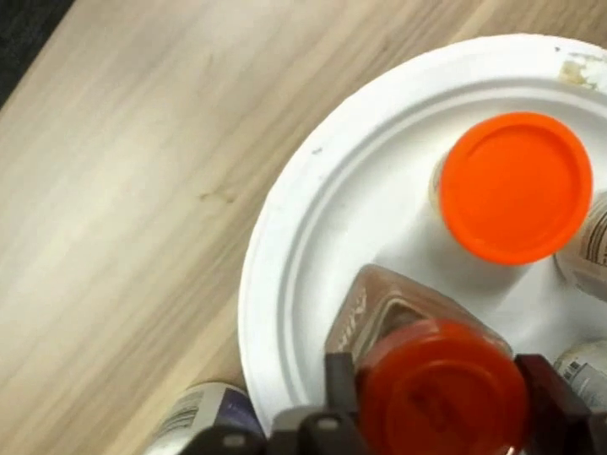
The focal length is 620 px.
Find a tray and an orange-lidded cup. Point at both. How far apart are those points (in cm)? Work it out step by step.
Tray: at (300, 228), depth ≈ 24.4 cm
Orange-lidded cup: at (515, 187), depth ≈ 20.7 cm
Gap in the image plane ≈ 7.4 cm
Depth gap = 24.4 − 20.7 = 3.7 cm
Distance = √(gap in the image plane² + depth gap²) = √(7.4² + 3.7²) = 8.3 cm
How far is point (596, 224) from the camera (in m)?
0.231
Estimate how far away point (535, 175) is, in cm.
20.6
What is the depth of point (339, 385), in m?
0.145
